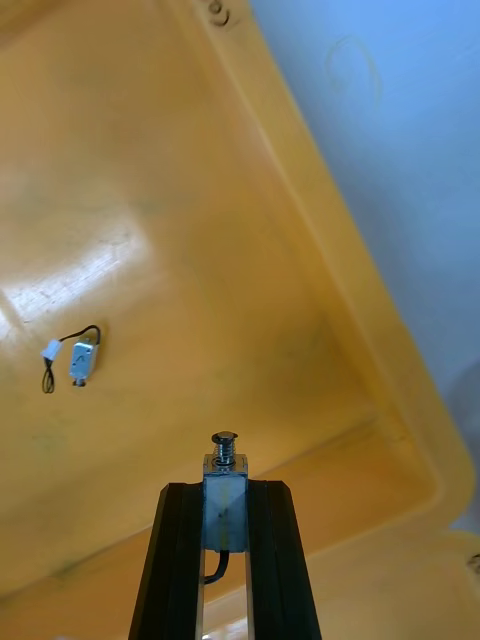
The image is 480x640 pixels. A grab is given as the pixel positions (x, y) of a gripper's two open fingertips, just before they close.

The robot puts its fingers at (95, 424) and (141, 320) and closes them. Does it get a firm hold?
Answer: No

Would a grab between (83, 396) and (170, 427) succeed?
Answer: No

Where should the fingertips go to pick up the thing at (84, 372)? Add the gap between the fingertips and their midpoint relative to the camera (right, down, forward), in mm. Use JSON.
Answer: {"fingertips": [[57, 352], [115, 368]], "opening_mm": 33, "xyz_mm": [-81, 28, 220]}

